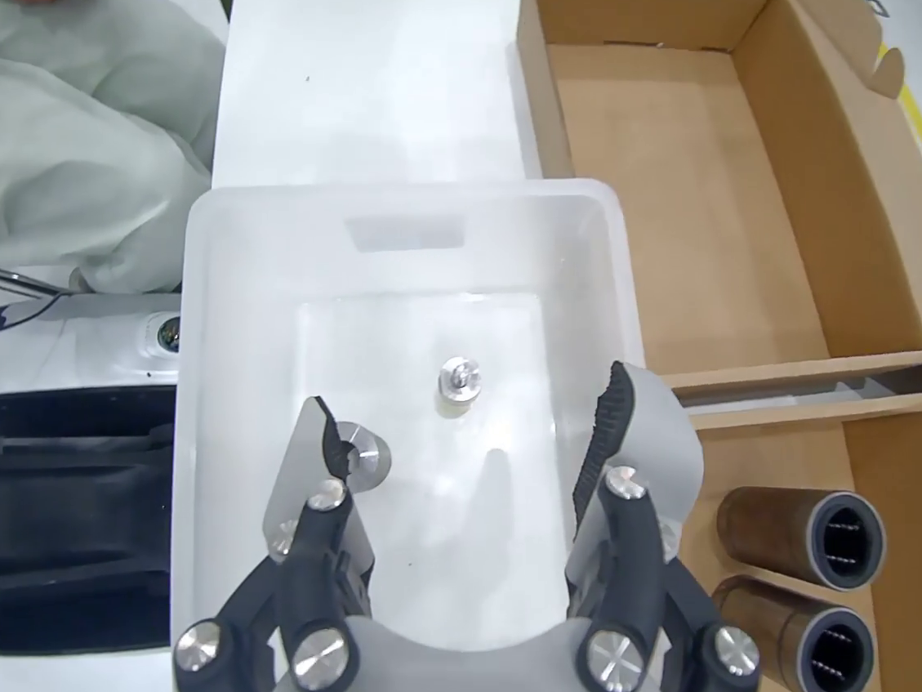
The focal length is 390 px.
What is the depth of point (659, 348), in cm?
27.6
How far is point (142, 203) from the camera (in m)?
0.367
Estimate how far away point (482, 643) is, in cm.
23.3
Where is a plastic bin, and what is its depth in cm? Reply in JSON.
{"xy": [403, 194], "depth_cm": 18.3}
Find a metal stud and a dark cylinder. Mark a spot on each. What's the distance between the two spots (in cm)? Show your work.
Metal stud: pixel (462, 383), depth ≈ 21.2 cm
Dark cylinder: pixel (795, 526), depth ≈ 19.7 cm
Difference in the image plane ≈ 19.2 cm
Depth difference = 21.2 - 19.7 = 1.5 cm
Straight-line distance = √(difference in the image plane² + depth difference²) = √(19.2² + 1.5²) = 19.3 cm
